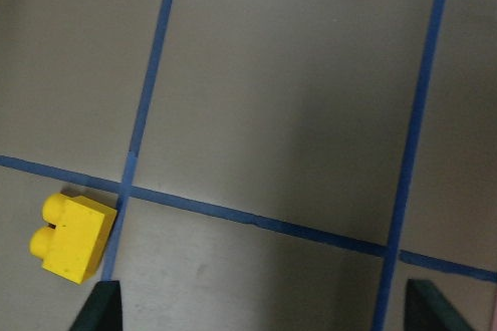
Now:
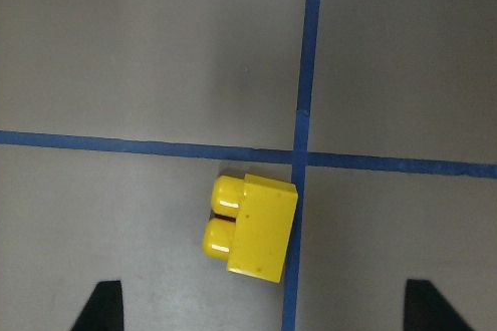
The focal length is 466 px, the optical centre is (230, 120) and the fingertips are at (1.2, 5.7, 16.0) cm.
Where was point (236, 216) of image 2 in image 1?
[56, 224]
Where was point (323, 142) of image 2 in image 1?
[145, 181]
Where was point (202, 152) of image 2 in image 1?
[50, 173]
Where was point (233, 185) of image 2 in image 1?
[59, 199]
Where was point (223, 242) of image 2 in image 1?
[43, 244]
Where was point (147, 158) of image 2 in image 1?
[6, 171]
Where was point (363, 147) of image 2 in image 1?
[176, 190]
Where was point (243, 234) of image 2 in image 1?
[58, 239]
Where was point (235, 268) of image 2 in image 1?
[48, 267]
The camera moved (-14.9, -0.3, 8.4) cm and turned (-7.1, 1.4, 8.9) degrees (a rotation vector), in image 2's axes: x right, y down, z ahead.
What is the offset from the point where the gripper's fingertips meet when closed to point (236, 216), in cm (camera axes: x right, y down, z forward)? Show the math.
In image 1: (56, 224)
Lens distortion: small
With the camera's turn undone = (56, 224) rotated by (7.1, -1.4, -8.9) degrees = (61, 192)
Parallax in x = 61 − 236 = -175 px
Pixels from centre = 61 − 230 = -169 px
Depth = (focal length × move right − pixels from centre × move ahead) ÷ parallax = (466 × (-14.9) − (-169) × 8.4) ÷ (-175) = (-6943.4 − (-1419.6)) ÷ (-175) = -5523.8 ÷ (-175) = 31.6 cm
Right of the camera = (x − centre x) × depth ÷ focal length = (236 − 230) × 31.6 ÷ 466 = 0.4 cm
Down from the camera = (y − centre y) × depth ÷ focal length = (216 − 120) × 31.6 ÷ 466 = 6.5 cm
Offset = (right, down, depth) − fingertips = (0.4, 6.5, 31.6) − (1.2, 5.7, 16.0) = (-0.8, 0.8, 15.6) cm
Would closing now pinch that exact spot? no
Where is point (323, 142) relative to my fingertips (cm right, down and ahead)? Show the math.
In image 1: (145, 181)
Lens distortion: small
With the camera's turn undone = (145, 181) rotated by (7.1, -1.4, -8.9) degrees = (140, 136)
Parallax in x = 140 − 323 = -183 px
Pixels from centre = 140 − 230 = -90 px
Depth = (focal length × move right − pixels from centre × move ahead) ÷ parallax = (466 × (-14.9) − (-90) × 8.4) ÷ (-183) = (-6943.4 − (-756)) ÷ (-183) = -6187.4 ÷ (-183) = 33.8 cm
Right of the camera = (x − centre x) × depth ÷ focal length = (323 − 230) × 33.8 ÷ 466 = 6.7 cm
Down from the camera = (y − centre y) × depth ÷ focal length = (142 − 120) × 33.8 ÷ 466 = 1.6 cm
Offset = (right, down, depth) − fingertips = (6.7, 1.6, 33.8) − (1.2, 5.7, 16.0) = (5.5, -4.1, 17.8) cm
Would closing now pinch that exact spot? no
